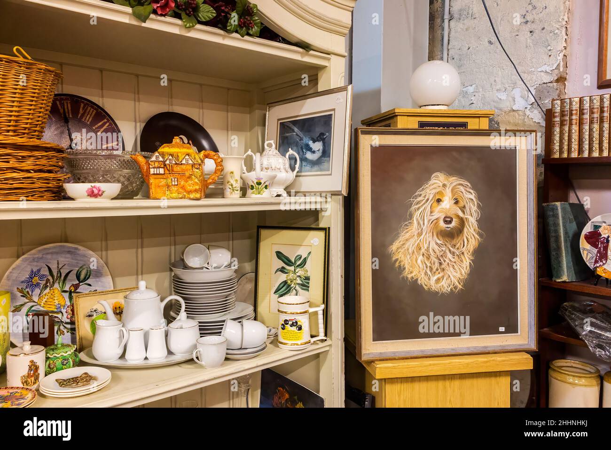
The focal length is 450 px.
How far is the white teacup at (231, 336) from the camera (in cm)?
131.3
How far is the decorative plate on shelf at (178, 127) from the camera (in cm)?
150.5
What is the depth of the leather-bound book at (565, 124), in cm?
164.5
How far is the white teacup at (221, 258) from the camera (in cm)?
146.1
